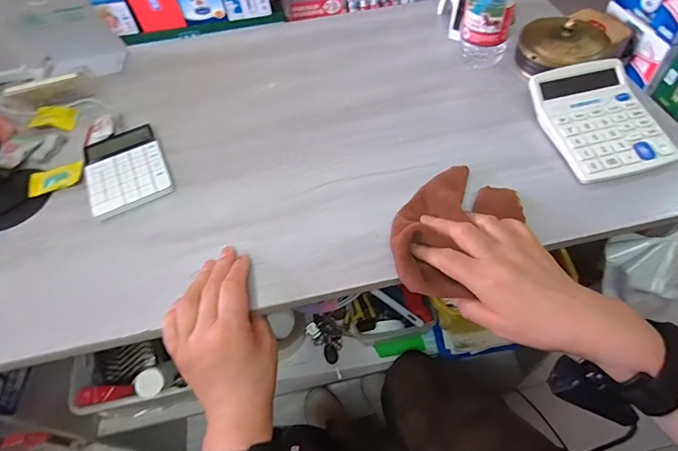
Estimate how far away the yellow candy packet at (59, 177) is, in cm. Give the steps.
Edge pixels: (27, 187), (83, 172)
True span ≈ 6.6 cm
Span in the image = √((83 - 27)² + (187 - 172)²) = 58 px
Focal length ≈ 400 px
Distance = focal length × true span / span in the image = 400 × 6.6 / 58 = 45.5 cm
